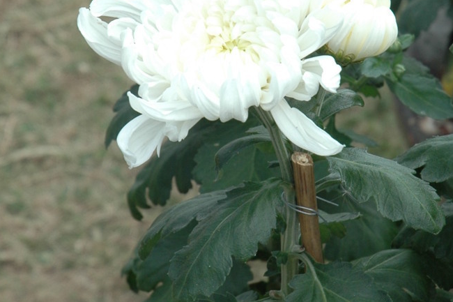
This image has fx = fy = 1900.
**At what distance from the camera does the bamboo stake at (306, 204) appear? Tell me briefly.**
Estimated at 816 millimetres.

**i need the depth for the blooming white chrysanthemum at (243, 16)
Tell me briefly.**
727 millimetres or so.

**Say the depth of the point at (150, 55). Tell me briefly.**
Depth: 724 millimetres.

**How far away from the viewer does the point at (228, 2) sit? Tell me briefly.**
731 millimetres or so.

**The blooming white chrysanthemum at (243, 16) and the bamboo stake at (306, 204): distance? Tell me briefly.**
Close to 120 millimetres.

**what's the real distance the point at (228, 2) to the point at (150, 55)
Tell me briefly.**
Somewhere around 37 millimetres.

